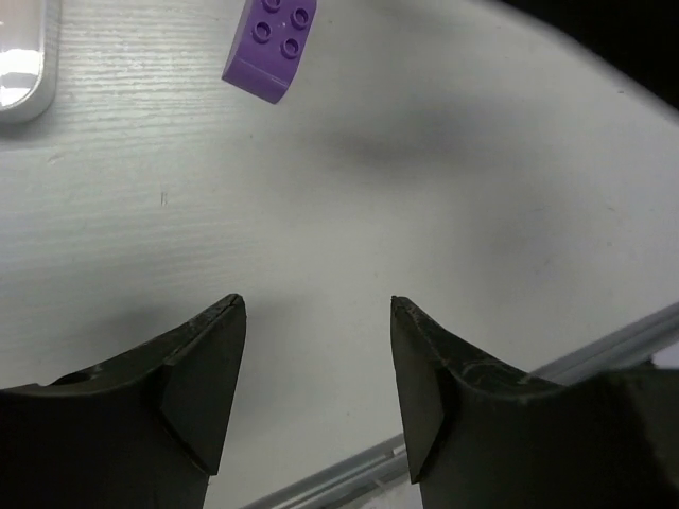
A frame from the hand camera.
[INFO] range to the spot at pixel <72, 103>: 18.9 cm
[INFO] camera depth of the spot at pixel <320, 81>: 24.5 cm
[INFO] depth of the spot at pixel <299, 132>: 24.4 cm
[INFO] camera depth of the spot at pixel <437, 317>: 32.5 cm
